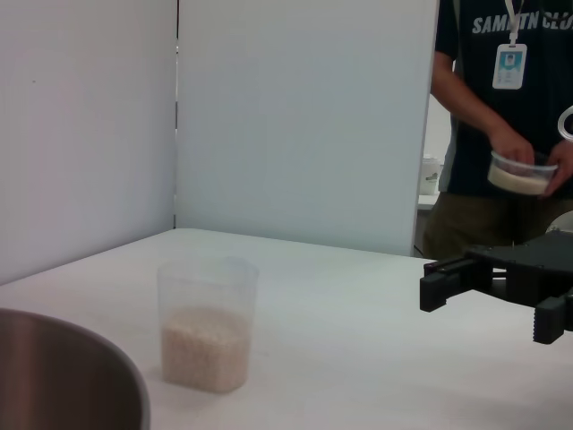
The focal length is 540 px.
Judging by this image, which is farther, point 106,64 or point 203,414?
point 106,64

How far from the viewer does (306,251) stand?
77.3cm

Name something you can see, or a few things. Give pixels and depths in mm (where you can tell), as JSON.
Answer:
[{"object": "person", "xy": [500, 125]}, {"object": "rice", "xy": [206, 347], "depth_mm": 362}]

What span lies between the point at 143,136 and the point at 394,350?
0.51 meters

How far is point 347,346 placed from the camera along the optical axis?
0.46 meters

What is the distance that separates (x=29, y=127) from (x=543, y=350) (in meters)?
0.55

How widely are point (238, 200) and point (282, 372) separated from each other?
1.627 ft

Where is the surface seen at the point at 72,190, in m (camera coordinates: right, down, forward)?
(-0.252, -0.033, 0.664)

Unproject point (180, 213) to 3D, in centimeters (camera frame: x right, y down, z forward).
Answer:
(-16.7, -0.6, 91.2)

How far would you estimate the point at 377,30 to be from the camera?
0.77m

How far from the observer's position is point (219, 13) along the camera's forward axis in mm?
844

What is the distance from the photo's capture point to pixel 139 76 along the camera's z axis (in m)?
0.78

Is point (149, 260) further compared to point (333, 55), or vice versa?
point (333, 55)

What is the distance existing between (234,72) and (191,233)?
0.852 ft

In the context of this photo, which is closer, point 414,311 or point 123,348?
point 123,348

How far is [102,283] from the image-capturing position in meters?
0.59

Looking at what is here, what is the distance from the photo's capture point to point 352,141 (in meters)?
0.80

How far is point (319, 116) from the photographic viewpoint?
2.666 ft
